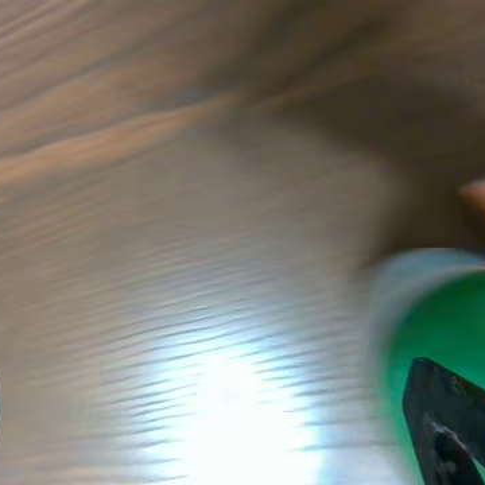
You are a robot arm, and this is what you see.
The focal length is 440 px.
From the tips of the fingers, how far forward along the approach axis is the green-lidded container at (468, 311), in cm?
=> Estimated 2.8cm.
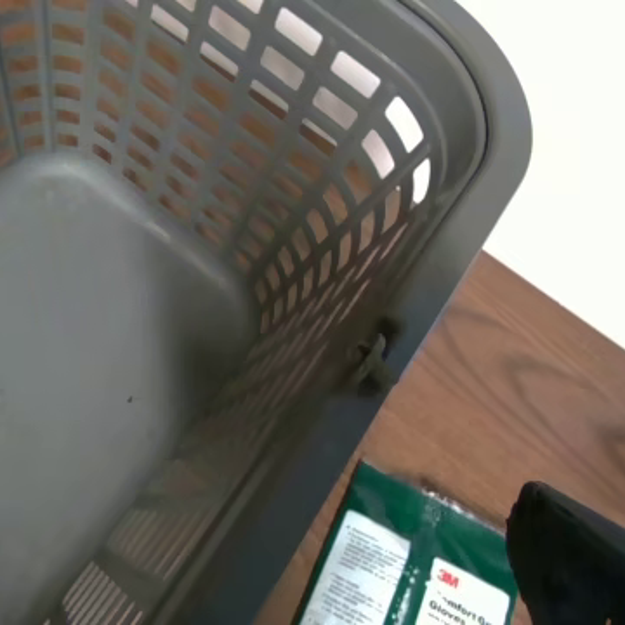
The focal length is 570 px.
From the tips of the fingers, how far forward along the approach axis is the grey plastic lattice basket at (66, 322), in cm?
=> Estimated 30.6cm.
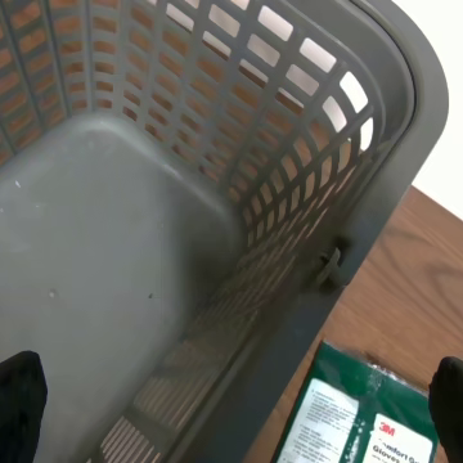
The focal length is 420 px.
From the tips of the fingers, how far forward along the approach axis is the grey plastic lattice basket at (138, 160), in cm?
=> Estimated 38.1cm.
